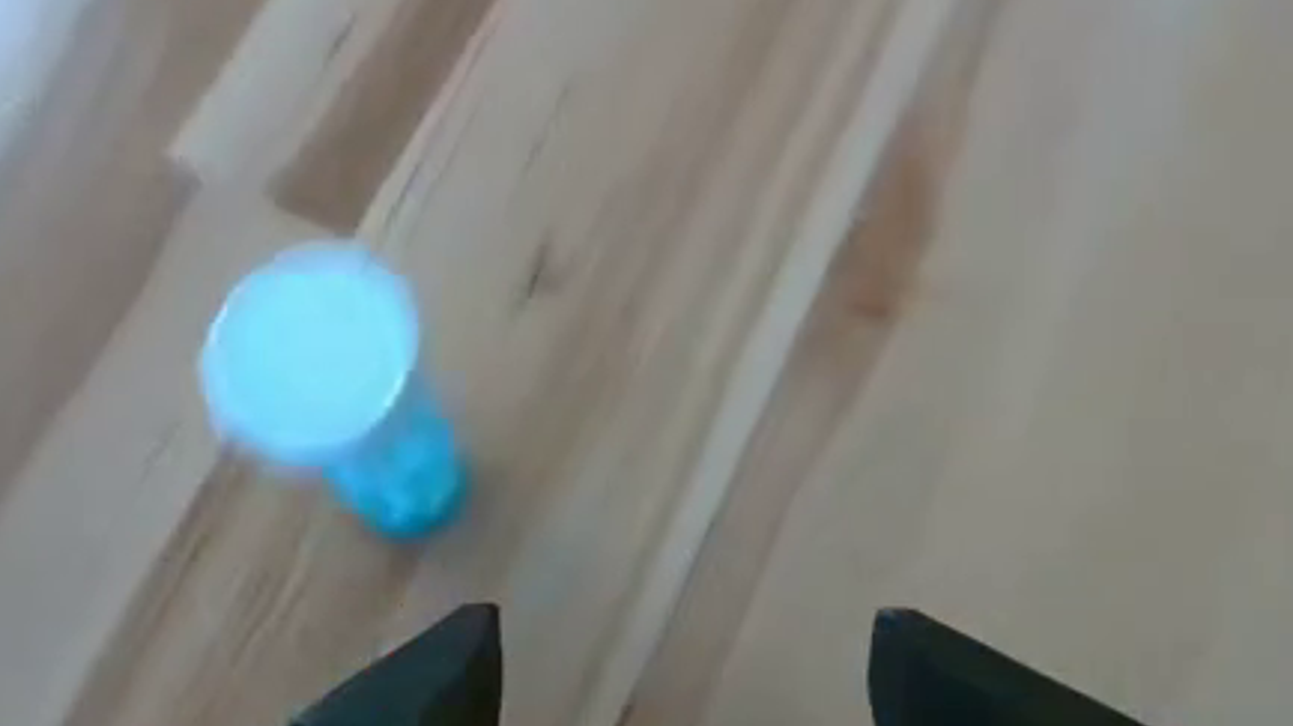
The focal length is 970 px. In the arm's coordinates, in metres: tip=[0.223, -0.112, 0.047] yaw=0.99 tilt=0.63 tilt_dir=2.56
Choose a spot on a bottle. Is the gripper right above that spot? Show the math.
Bottle: pixel (335, 389)
Where the gripper would land: (674, 694)
Error right in the image ≈ -0.046 m
Error up in the image ≈ 0.033 m
Image right, in the arm's axes = (cos(yaw), sin(yaw)) = (cos(0.99), sin(0.99)) = (0.549, 0.836)
Image up, in the arm's axes = (-sin(yaw), cos(yaw)) = (-0.836, 0.549)
Move = error right × image right + error up × image up = -0.046 × (0.549, 0.836) + 0.033 × (-0.836, 0.549) = (-0.053, -0.020) m
Goal = tip + move = (0.223, -0.112) + (-0.053, -0.020) = (0.170, -0.132) m
Length of the move = √((-0.053)² + (-0.020)²) = 0.057 m
Lined up (within 0.02 m)? 0.057 ≥ 0.02, so no
